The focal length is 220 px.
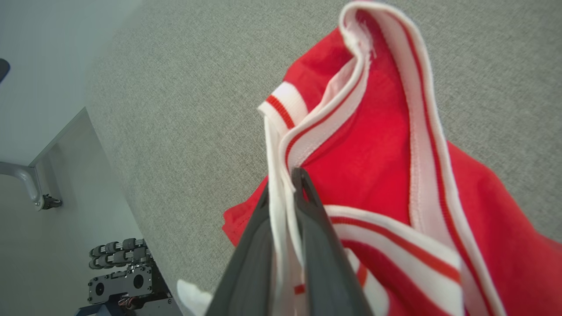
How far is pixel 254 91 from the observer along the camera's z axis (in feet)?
0.541

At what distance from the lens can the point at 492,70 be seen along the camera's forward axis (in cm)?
11.6

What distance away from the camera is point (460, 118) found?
115 millimetres

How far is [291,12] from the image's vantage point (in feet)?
0.568

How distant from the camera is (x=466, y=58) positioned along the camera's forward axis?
124 mm

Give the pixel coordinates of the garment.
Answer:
(377, 145)

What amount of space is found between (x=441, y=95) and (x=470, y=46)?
38 millimetres

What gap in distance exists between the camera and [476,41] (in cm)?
12.6

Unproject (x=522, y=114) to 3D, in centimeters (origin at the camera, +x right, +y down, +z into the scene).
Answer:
(12.1, -3.0, 10.3)

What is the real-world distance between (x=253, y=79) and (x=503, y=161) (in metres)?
0.161

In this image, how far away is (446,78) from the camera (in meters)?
0.125

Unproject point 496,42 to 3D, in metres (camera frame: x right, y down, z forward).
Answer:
(0.127, -0.078, 0.120)

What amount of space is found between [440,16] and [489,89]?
0.225 feet

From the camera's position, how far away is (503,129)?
0.344ft
